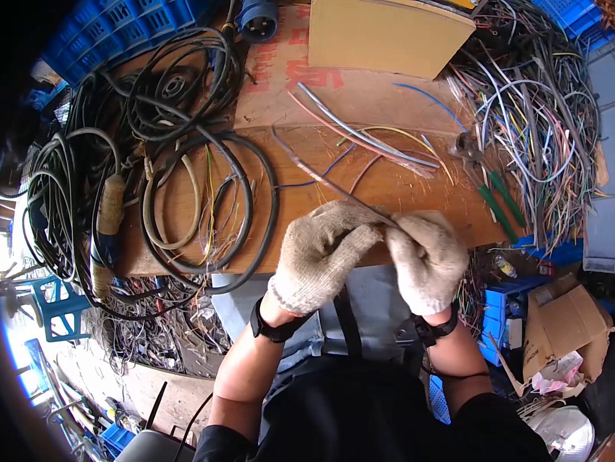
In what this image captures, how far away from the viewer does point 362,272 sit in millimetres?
461

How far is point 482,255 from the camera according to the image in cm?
91.6

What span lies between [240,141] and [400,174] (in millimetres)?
220

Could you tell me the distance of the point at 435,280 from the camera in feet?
0.686

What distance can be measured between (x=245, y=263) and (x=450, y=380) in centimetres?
37.2

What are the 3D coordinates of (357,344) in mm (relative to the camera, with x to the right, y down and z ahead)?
(87, 215, 402)

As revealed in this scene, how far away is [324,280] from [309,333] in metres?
0.242

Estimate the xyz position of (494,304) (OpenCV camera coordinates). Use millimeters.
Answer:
(851, 346, 802)

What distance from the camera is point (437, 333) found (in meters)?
0.252

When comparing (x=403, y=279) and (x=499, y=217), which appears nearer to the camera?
(x=403, y=279)

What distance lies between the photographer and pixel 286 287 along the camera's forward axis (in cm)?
23.0

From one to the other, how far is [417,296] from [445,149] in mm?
223

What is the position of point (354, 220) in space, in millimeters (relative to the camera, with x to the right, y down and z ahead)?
(42, -9, 208)

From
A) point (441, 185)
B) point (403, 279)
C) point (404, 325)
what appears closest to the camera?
point (403, 279)

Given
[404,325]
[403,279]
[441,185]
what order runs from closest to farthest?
[403,279], [404,325], [441,185]

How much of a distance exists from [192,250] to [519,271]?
1516mm

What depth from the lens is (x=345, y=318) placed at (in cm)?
42.1

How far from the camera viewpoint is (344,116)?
28.9 cm

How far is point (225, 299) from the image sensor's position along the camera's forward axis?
17.58 inches

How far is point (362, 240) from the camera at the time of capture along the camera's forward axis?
20.7 centimetres

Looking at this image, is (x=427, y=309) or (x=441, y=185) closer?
(x=427, y=309)

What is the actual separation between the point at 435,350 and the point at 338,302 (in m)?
0.204
